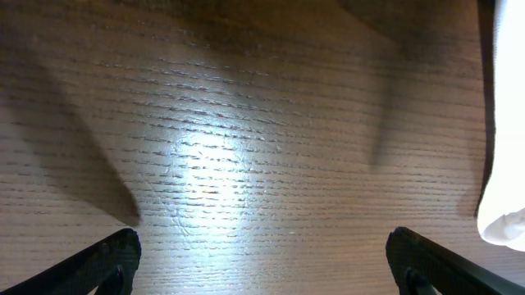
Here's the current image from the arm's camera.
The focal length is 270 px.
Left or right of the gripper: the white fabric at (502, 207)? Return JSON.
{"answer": "right"}
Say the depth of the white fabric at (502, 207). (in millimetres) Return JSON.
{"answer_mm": 149}
